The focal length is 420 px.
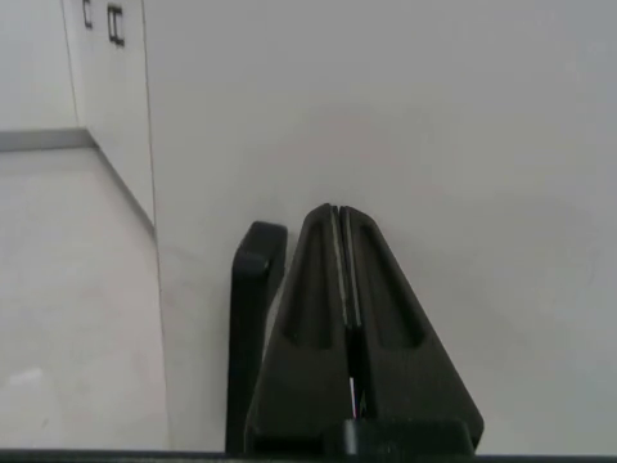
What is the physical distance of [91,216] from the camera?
1.607 meters

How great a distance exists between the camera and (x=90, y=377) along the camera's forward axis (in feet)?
3.027

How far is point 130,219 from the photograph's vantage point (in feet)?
5.330

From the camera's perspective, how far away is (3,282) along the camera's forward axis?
1.179 meters

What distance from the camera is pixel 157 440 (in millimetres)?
794

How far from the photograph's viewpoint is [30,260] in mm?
1294

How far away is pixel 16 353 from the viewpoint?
96.0cm

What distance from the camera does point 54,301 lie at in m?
1.136

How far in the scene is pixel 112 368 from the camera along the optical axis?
37.49 inches
